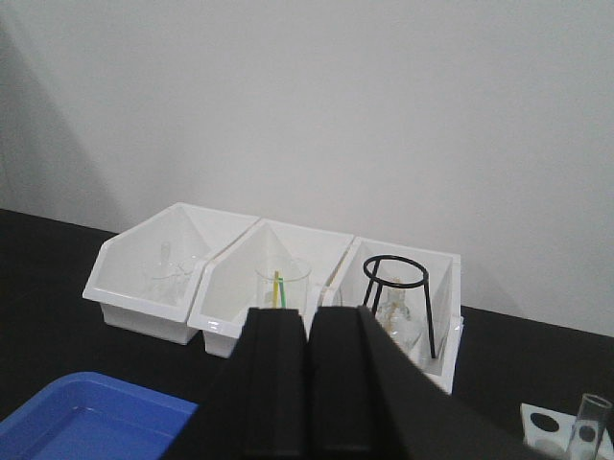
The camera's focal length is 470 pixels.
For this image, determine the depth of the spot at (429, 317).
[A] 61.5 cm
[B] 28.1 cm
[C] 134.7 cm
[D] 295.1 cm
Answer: A
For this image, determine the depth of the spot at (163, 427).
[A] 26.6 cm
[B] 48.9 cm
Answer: B
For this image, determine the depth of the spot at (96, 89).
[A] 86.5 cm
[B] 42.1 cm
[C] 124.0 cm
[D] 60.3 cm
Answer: A
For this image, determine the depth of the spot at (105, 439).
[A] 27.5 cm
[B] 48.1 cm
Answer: B
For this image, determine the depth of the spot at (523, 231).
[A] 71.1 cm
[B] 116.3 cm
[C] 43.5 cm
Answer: A
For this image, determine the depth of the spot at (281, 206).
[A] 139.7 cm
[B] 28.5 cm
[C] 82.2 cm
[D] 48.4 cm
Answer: C
